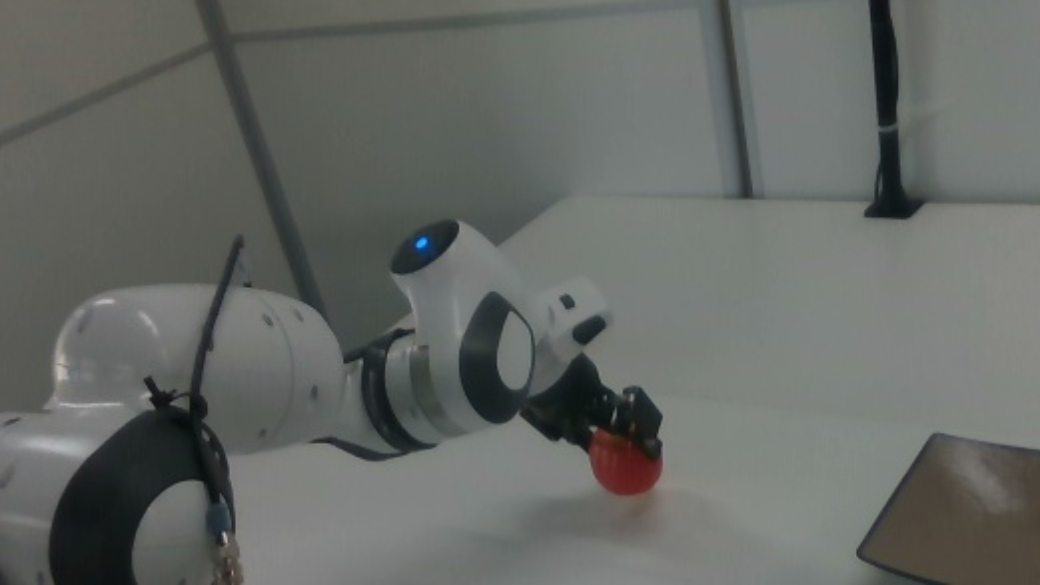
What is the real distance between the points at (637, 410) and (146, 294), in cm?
53.6
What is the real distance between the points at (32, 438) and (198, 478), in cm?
9.1
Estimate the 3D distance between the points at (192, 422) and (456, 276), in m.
0.356
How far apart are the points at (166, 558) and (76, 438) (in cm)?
8.5
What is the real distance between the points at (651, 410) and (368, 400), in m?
0.296
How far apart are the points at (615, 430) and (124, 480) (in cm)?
62.4
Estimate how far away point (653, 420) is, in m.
1.194
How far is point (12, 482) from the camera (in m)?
0.625
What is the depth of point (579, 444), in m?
1.255
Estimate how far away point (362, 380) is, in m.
1.007
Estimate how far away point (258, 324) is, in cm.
74.8
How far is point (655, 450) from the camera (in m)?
1.227
